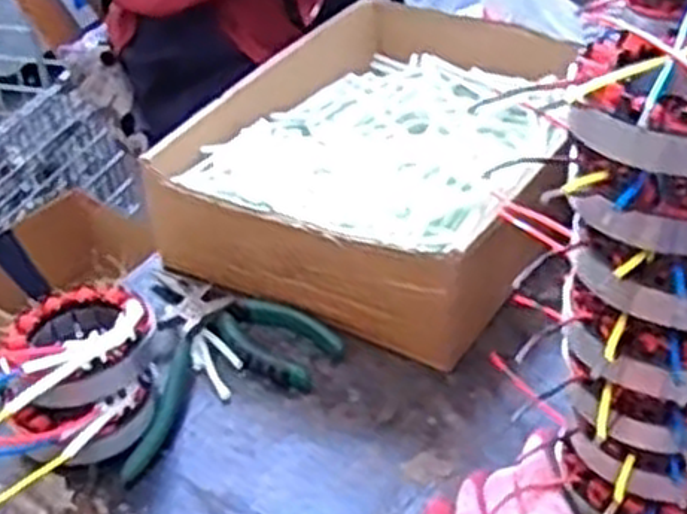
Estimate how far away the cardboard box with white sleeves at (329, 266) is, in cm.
77.6
